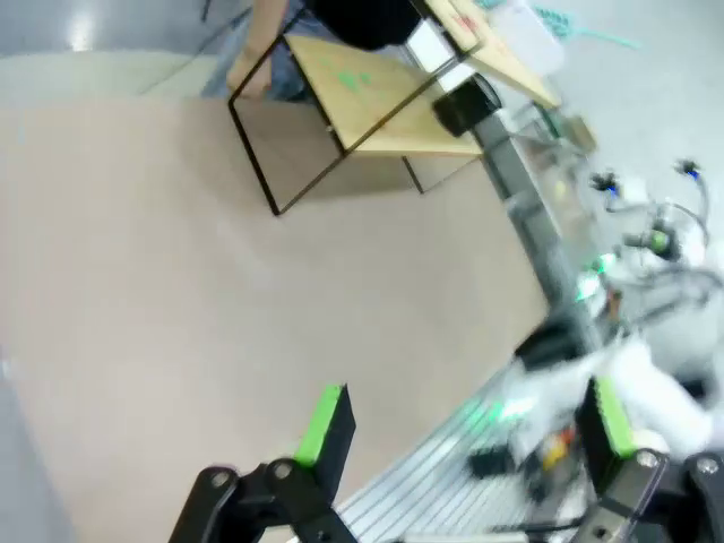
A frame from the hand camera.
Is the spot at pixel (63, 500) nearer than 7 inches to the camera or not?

no

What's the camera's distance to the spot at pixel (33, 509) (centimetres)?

approximately 24.0 centimetres

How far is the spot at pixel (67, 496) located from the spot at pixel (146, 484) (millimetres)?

approximately 99 millimetres

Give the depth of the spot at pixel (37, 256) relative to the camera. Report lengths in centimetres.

approximately 36.2 centimetres

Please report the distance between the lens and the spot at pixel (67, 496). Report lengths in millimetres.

approximately 279 millimetres

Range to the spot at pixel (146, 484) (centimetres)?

approximately 36.6 centimetres

